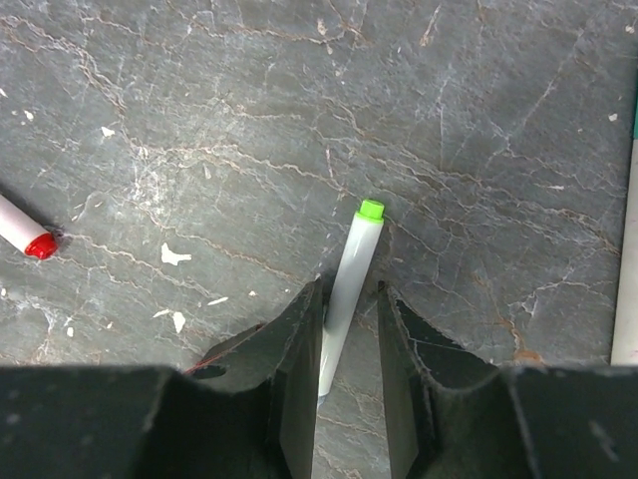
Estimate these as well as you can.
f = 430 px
When the spot at pixel (435, 349) and the green-tipped pen at (352, 265) are compared by camera distance, the farther is the green-tipped pen at (352, 265).
The spot at pixel (143, 229) lies at roughly 156 millimeters from the camera.
Relative to the camera, the spot at pixel (326, 349) sits at a depth of 156 millimeters.
Measured from the camera, the spot at pixel (88, 145) is 151 millimeters away.
The depth of the spot at pixel (403, 76) is 134 millimeters.
The spot at pixel (160, 160) is at a depth of 149 millimeters.
Along the camera's viewing axis, the spot at pixel (362, 280) is 148 millimeters out.
